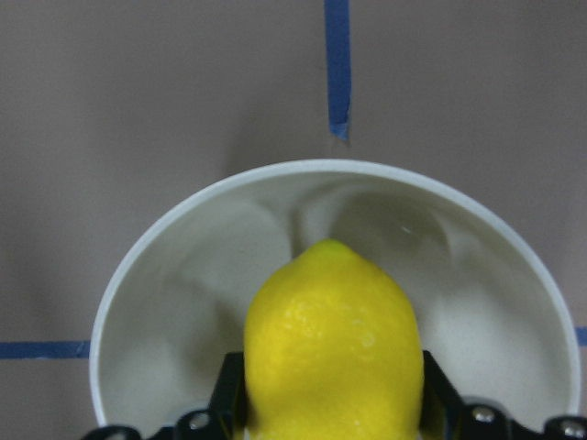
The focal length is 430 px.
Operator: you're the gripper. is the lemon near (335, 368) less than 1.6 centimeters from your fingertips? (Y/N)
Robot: N.
